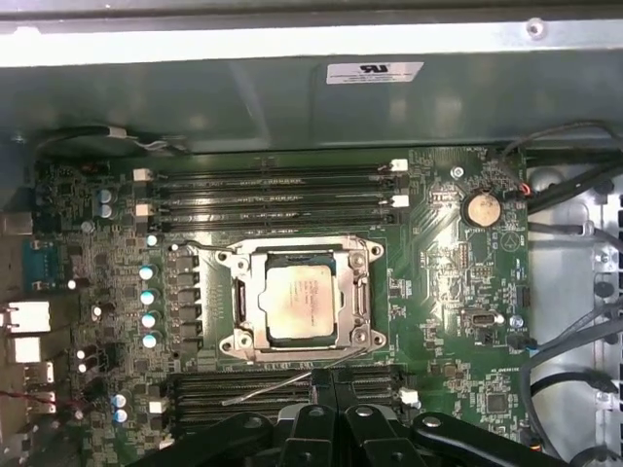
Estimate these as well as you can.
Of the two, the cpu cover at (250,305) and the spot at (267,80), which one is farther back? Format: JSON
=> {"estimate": "cpu cover at (250,305)"}
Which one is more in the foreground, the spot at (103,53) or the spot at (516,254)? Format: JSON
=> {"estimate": "spot at (103,53)"}
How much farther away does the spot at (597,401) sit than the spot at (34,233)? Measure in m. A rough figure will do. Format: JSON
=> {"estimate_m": 0.05}
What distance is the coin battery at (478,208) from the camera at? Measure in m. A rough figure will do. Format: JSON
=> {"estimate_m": 0.23}
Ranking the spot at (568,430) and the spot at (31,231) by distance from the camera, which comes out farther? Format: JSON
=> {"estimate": "spot at (568,430)"}
